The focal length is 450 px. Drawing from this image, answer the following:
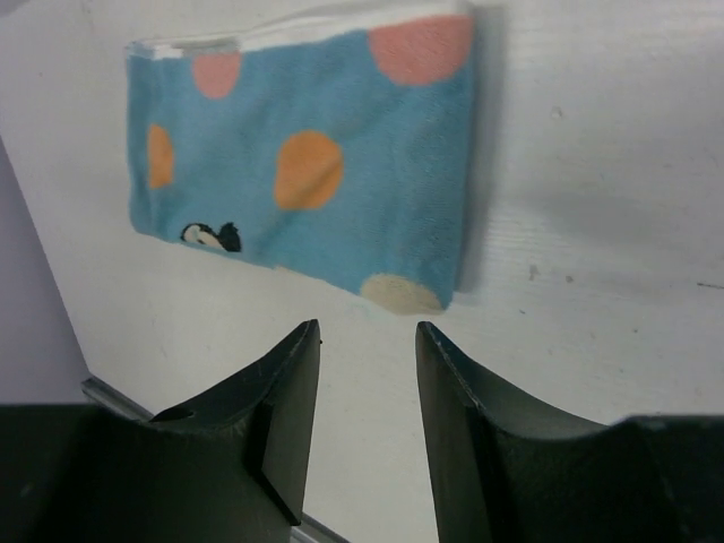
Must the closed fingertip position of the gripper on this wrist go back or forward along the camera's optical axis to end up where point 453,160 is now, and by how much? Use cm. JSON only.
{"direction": "forward", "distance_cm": 2.6}

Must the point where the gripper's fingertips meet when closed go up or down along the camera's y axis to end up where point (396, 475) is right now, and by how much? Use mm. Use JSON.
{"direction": "down", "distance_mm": 116}

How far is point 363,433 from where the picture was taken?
0.306m

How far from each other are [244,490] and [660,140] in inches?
6.46

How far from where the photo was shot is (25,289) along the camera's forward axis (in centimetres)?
59.4

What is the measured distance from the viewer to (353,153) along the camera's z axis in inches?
7.94

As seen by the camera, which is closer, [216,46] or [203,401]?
[203,401]

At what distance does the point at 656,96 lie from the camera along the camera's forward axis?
0.146 meters

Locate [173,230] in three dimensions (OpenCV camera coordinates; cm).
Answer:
(-13.3, -3.3, 29.9)

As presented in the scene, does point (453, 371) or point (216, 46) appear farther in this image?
point (216, 46)

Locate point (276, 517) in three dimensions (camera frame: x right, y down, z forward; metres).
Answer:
(-0.018, 0.045, 0.083)

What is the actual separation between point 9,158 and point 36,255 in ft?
0.416

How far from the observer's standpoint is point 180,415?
7.2 centimetres

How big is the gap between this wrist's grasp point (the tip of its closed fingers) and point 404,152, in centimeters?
7.9

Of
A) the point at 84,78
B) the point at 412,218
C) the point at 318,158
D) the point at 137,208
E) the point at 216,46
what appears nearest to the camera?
the point at 412,218

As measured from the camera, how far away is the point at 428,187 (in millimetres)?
184

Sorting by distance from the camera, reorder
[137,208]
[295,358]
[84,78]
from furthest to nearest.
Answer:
[84,78]
[137,208]
[295,358]

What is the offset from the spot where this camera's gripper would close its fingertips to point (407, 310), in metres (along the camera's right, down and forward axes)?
(0.020, -0.001, 0.081)

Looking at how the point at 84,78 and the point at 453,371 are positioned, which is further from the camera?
the point at 84,78

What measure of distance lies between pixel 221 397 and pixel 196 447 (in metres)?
0.039

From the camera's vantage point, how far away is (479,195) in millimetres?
195

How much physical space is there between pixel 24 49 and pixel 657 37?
0.513 m

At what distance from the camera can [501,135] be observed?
0.180 meters

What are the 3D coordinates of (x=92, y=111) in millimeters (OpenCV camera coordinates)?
(-238, -142, 375)

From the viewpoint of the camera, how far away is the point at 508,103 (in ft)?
0.572

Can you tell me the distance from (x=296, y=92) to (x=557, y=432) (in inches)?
7.61

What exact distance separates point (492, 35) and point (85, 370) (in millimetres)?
738
